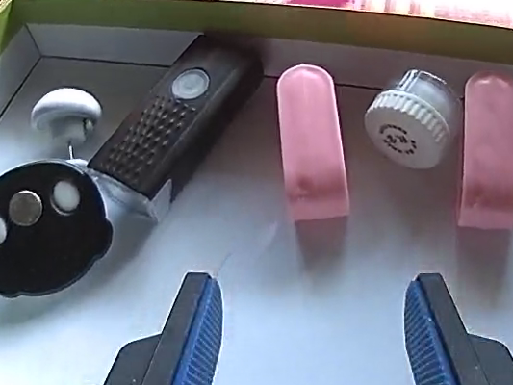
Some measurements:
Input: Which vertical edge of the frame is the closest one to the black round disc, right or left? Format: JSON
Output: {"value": "left"}
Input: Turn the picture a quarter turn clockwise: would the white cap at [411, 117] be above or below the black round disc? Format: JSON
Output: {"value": "below"}
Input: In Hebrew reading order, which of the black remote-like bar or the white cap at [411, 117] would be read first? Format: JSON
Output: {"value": "the white cap"}
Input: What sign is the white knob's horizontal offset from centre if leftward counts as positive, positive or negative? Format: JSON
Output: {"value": "positive"}
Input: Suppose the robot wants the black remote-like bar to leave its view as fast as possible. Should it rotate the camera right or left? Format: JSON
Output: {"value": "right"}
